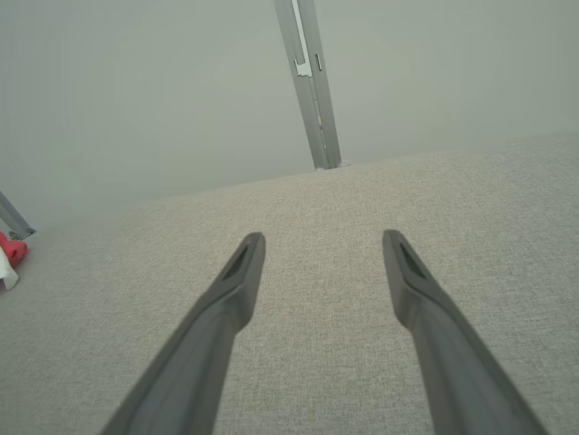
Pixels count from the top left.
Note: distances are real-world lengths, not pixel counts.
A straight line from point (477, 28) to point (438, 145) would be 253 mm long.
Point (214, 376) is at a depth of 69 mm.
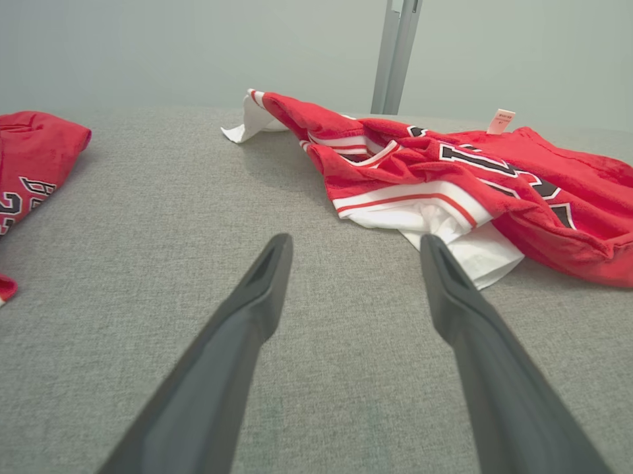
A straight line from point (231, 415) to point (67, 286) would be 175 mm long.
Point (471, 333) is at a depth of 69 mm.
